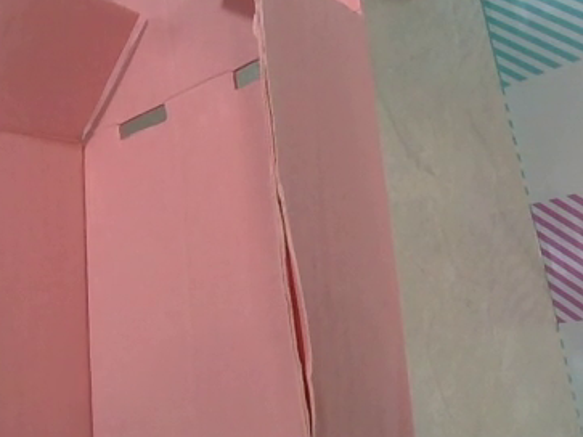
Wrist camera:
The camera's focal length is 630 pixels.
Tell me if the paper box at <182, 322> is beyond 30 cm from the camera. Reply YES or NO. NO.
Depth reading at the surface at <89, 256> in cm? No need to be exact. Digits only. 18
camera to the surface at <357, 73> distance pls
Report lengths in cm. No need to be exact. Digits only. 13
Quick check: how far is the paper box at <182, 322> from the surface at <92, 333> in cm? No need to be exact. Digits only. 4
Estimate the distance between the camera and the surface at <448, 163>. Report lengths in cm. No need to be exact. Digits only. 36
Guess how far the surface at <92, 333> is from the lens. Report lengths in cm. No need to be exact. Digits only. 18
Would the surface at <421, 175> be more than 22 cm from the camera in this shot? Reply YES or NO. YES.
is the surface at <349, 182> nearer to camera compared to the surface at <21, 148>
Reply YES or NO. YES.
